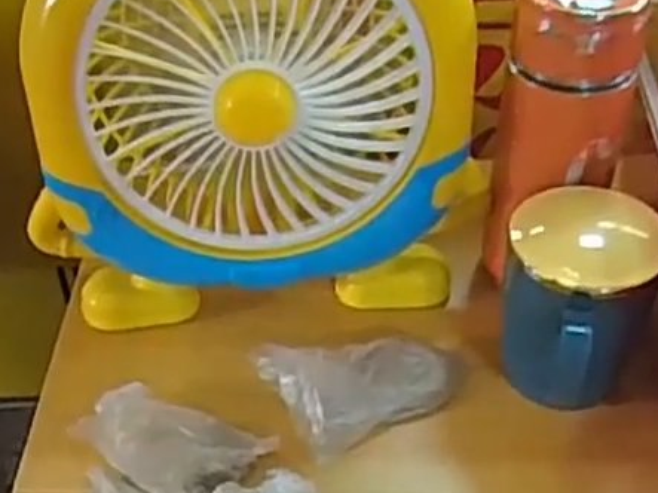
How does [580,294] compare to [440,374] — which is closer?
[580,294]

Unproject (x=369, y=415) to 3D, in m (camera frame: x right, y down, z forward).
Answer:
(0.022, 0.093, 0.532)

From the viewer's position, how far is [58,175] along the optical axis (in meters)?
0.525

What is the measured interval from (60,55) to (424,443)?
0.280 meters

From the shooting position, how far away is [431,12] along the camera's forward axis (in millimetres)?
497

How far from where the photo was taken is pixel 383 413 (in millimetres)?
531

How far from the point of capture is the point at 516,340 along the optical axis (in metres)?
0.535

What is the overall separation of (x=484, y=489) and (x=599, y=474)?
0.061m

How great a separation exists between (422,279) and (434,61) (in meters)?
0.145

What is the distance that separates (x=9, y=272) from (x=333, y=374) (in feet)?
1.859

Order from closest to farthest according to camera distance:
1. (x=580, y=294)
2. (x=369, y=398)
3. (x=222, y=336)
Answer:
(x=580, y=294)
(x=369, y=398)
(x=222, y=336)

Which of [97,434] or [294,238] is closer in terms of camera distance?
[97,434]

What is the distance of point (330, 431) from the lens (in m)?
0.526

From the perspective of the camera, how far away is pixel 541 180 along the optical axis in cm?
54.5

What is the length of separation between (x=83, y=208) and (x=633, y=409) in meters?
0.322

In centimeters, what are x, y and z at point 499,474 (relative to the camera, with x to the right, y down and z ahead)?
(9.0, 12.0, 51.1)

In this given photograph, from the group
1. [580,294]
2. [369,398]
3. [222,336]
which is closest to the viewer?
[580,294]

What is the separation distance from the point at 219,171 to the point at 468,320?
182mm

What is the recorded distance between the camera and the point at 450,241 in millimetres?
617

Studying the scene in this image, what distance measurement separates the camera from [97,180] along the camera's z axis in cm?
52.6

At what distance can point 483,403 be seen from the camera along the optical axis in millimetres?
542

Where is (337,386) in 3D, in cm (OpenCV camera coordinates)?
(0.5, 7.8, 53.9)

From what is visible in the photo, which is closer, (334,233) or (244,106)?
(244,106)
